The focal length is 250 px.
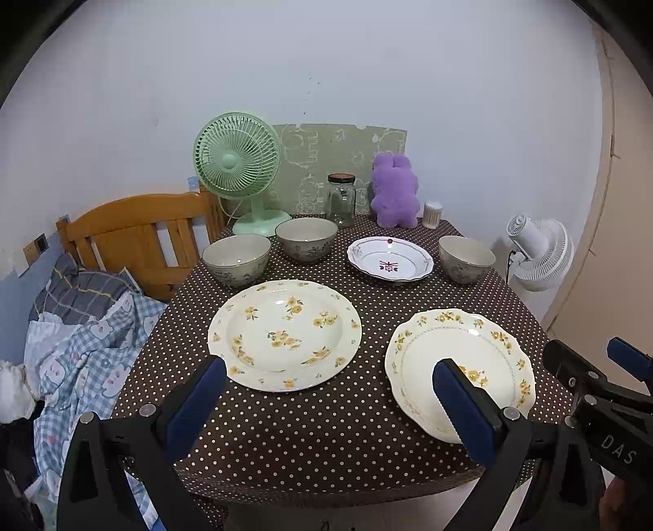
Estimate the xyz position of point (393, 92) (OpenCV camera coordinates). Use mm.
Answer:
(186, -548, 546)

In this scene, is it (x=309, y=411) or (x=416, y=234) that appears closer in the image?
(x=309, y=411)

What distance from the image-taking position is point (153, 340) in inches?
12.48

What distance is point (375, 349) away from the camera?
32.7cm

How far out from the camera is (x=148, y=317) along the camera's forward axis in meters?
0.720

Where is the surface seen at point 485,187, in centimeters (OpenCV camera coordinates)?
(54.6, -33.7, 70.4)

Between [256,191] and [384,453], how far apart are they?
553 millimetres

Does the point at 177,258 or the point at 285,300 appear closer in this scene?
the point at 285,300

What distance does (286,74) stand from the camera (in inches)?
20.06

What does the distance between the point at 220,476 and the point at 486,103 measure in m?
1.053

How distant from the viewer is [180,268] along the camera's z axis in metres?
0.819

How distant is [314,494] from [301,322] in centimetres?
23.3

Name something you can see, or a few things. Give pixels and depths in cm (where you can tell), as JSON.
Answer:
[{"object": "green fan", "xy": [239, 172], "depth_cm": 47.8}, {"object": "glass jar", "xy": [341, 199]}, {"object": "brown dotted table", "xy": [327, 433], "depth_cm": 22.9}, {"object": "small toothpick pot", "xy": [432, 213], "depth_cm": 65.8}, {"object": "red motif", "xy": [390, 265], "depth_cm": 49.1}, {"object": "purple plush toy", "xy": [394, 192], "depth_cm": 62.5}]

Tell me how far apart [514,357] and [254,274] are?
42.0cm

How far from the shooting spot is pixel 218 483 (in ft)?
0.562

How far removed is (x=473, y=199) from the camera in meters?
0.732

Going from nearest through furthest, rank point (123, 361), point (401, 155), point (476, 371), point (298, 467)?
point (298, 467), point (476, 371), point (123, 361), point (401, 155)

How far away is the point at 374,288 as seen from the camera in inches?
17.32
